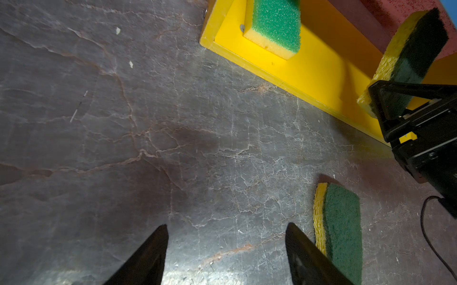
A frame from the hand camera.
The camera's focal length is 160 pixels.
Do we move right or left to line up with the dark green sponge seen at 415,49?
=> right
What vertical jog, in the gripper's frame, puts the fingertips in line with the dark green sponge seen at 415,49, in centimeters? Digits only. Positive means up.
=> 9.3
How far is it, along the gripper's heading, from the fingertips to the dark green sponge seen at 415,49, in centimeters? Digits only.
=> 15.6
